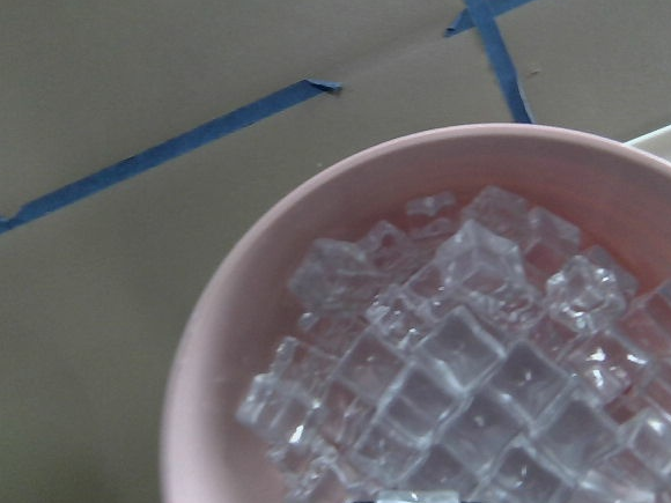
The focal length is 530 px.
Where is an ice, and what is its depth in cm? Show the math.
Position in the image: (584, 300)
Edge pixels: (559, 271), (608, 324)
Size in the image = sqrt((608 - 559)**2 + (324 - 271)**2) = 72 px
Real size ~ 2.5 cm
Distance = focal length * real size / size in the image = 530 * 2.5 / 72 = 18.4 cm
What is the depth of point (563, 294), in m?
0.188
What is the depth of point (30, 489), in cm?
27.9
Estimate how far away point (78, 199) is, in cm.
28.1
